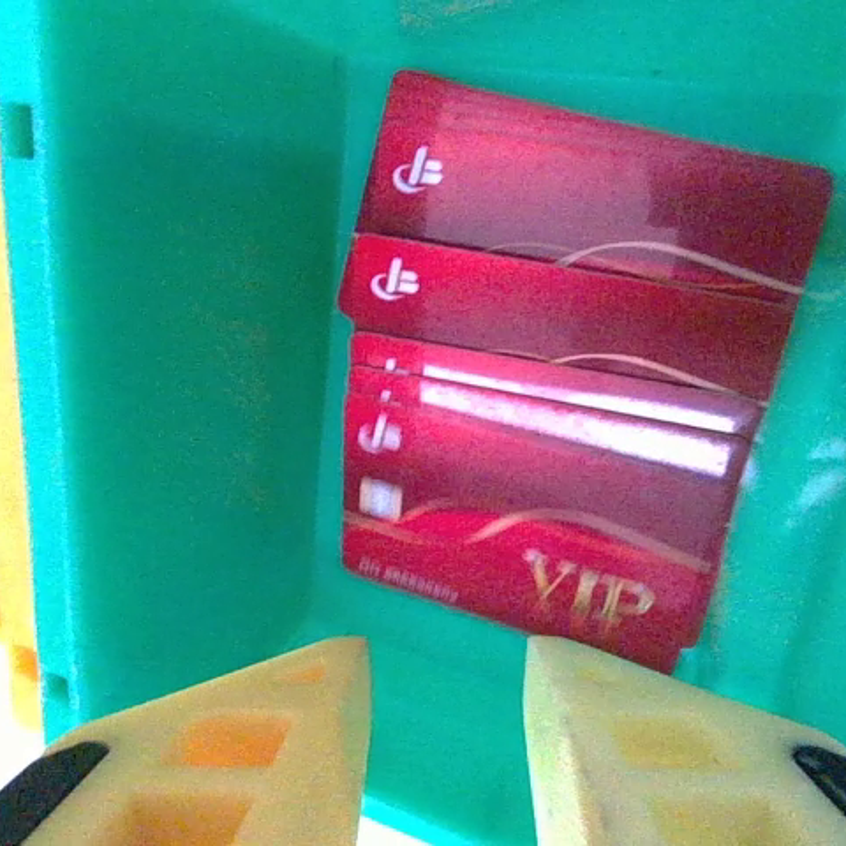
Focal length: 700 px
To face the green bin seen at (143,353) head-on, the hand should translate 4.9cm left and 3.2cm up.
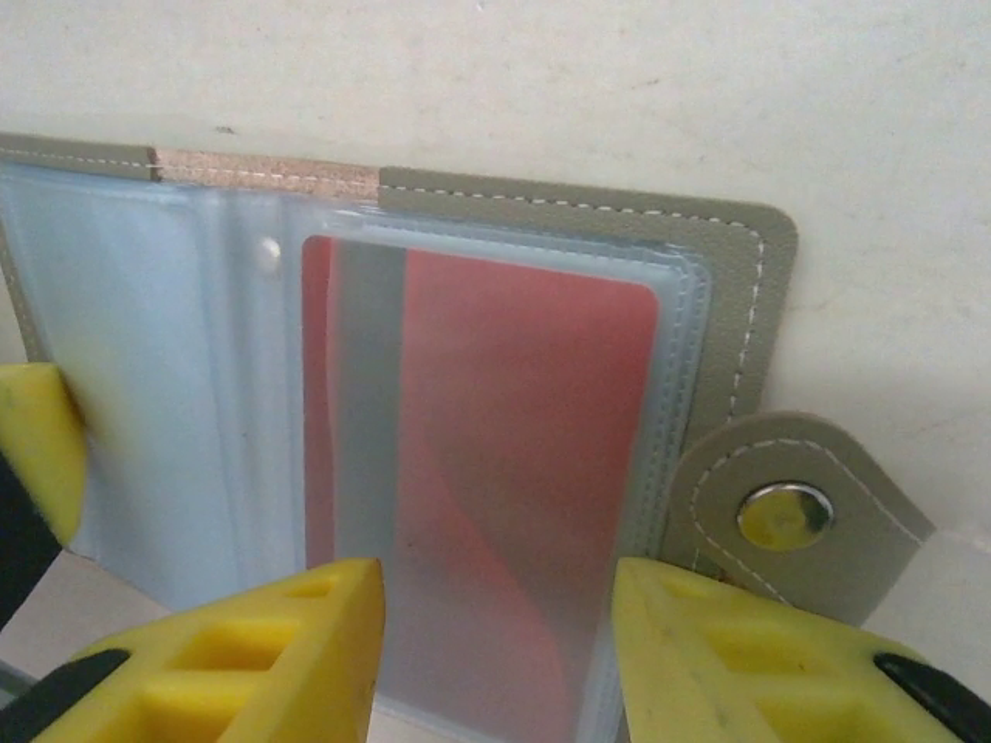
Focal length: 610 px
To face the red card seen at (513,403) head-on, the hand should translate 0.2cm right and 2.8cm up.
